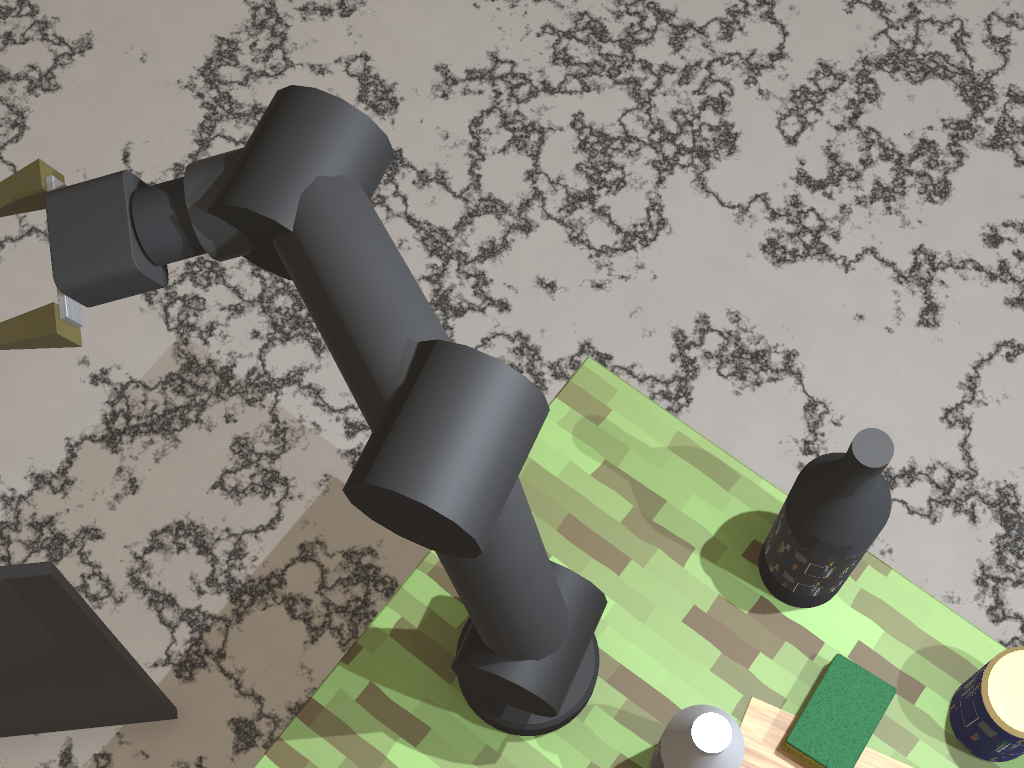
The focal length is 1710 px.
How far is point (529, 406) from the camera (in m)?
1.014
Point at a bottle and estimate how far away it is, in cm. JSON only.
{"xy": [828, 522], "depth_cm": 129.2}
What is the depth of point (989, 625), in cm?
243.5
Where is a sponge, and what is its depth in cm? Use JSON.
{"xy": [839, 716], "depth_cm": 140.9}
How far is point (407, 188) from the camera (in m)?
2.690
